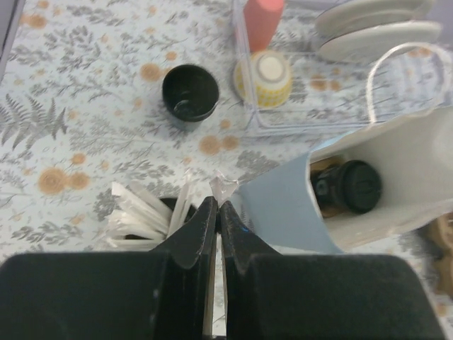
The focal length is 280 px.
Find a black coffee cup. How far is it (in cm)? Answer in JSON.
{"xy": [350, 185], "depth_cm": 43.6}
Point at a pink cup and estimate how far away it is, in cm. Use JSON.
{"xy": [262, 13], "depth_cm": 47.2}
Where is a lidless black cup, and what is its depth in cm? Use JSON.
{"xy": [189, 86], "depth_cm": 47.5}
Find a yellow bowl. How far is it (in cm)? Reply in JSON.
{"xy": [271, 70], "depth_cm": 50.9}
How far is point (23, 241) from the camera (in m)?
0.443
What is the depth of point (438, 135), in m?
0.355
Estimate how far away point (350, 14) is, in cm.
47.4
